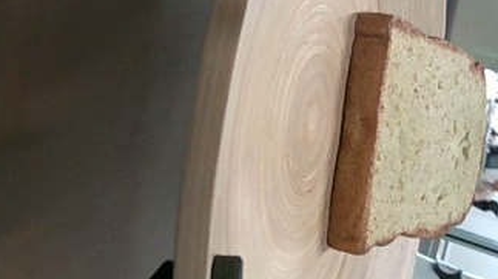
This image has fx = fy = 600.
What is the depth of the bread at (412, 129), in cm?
29.9
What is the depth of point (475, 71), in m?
0.357
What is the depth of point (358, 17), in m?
0.274
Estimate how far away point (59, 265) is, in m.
0.239
